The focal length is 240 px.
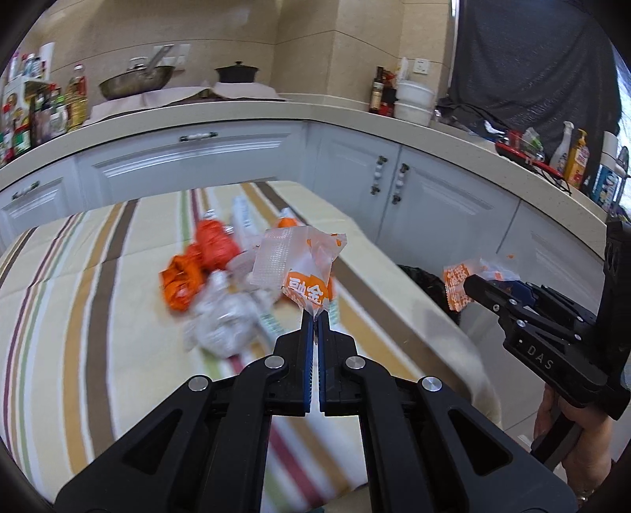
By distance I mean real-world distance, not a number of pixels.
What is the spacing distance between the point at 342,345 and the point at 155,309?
20.4 cm

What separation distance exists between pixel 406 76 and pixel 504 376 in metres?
1.270

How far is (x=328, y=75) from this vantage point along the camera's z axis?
79.9cm

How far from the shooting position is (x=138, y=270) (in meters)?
0.238

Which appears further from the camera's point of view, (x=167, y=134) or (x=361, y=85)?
(x=361, y=85)

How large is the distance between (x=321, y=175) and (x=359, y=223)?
235mm

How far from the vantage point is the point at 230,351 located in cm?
17.0

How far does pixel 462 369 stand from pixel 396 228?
0.533 meters

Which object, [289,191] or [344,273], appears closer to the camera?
[344,273]

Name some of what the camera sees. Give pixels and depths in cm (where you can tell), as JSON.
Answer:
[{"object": "curved countertop", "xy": [236, 115], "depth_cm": 62.1}, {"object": "striped table", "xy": [78, 276]}]

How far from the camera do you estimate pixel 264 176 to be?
82.8 cm

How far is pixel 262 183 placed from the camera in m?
0.508

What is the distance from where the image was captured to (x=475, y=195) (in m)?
0.463

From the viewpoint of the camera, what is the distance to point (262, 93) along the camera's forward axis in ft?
2.463

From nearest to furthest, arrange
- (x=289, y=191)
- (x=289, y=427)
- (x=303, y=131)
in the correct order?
(x=289, y=427) < (x=289, y=191) < (x=303, y=131)

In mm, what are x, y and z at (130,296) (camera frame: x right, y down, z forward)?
(-202, 45, 205)

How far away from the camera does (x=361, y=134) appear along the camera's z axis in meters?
0.658

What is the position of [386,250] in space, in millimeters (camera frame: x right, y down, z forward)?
(216, -15, 731)
